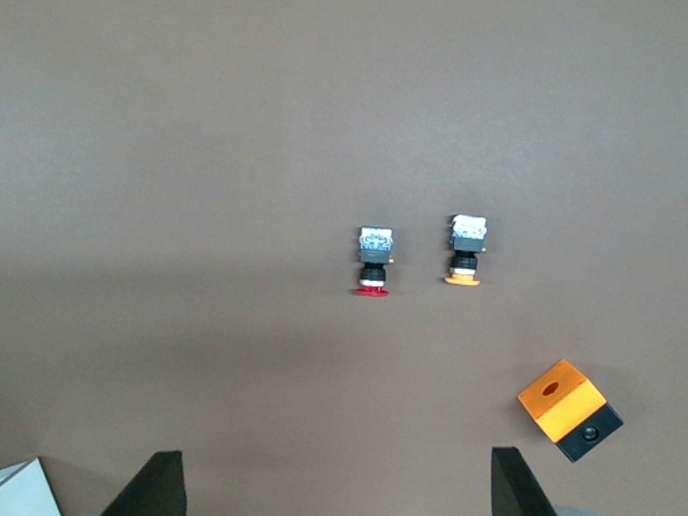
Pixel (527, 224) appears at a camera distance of 587 mm.
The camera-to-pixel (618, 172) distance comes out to 573 mm.
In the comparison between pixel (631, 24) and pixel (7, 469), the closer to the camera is pixel (631, 24).
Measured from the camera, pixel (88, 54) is 595 mm away.
